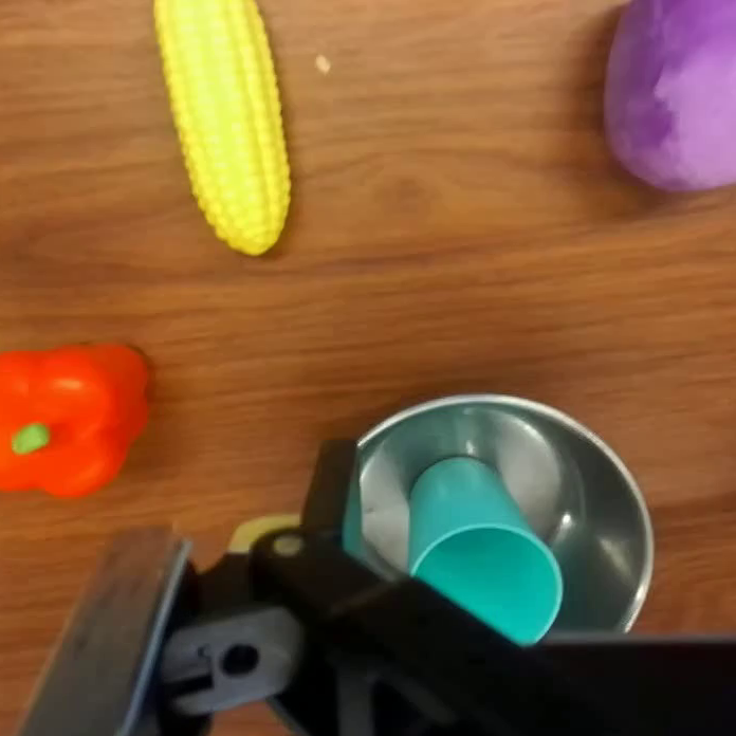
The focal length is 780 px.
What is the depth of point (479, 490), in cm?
26.8
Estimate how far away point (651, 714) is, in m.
0.078
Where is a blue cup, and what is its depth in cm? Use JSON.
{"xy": [479, 556], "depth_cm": 26.9}
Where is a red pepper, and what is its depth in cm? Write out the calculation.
Position in the image: (56, 403)
Endpoints: (55, 349), (61, 495)
Span in pixels = sqrt((61 - 55)**2 + (495 - 349)**2) = 146 px
Physical span ~ 4.4 cm
Distance = focal length * physical span / span in pixels = 780 * 4.4 / 146 = 23.5 cm
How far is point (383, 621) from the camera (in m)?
0.091
